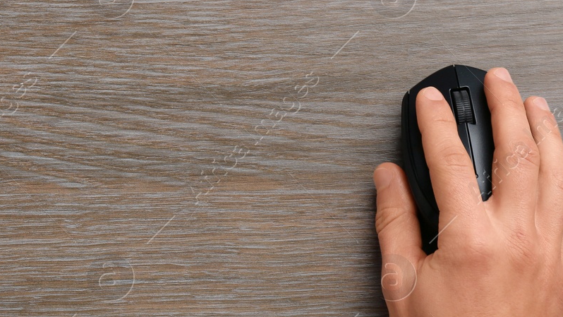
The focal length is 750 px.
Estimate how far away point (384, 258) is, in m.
0.363
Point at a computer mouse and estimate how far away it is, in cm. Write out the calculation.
Pixel: (469, 129)
Opposite edges: (426, 251), (464, 66)
Span in pixels = √((464 - 426)² + (251 - 66)²) = 189 px
Physical span ≈ 9.0 cm
Distance = focal length · physical span / span in pixels = 750 · 9.0 / 189 = 35.7 cm
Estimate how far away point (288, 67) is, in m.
0.378
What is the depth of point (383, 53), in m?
0.380
